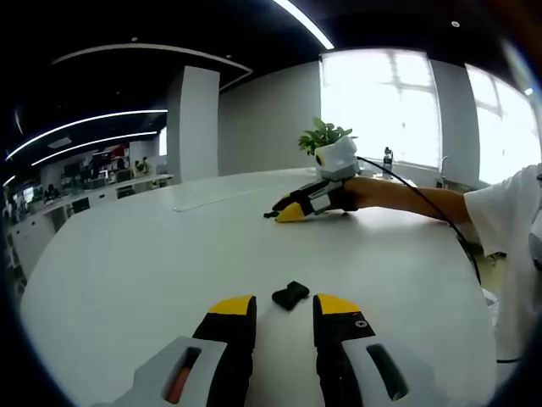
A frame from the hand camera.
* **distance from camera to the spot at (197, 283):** 0.16 m.
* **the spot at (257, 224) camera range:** 0.32 m.
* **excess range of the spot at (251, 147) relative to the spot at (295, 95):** 0.79 m.
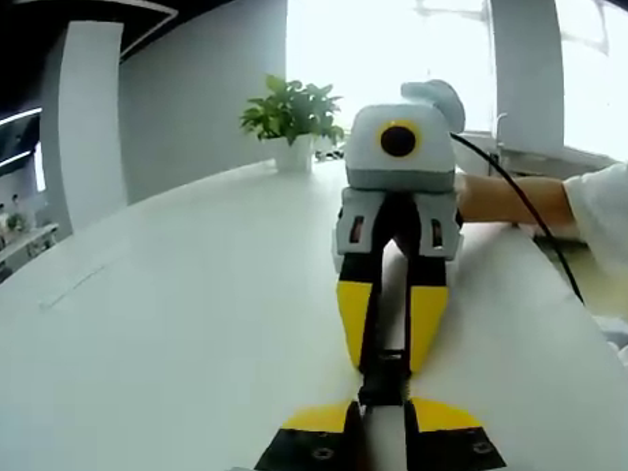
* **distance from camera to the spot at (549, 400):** 0.09 m.
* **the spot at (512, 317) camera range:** 0.16 m.
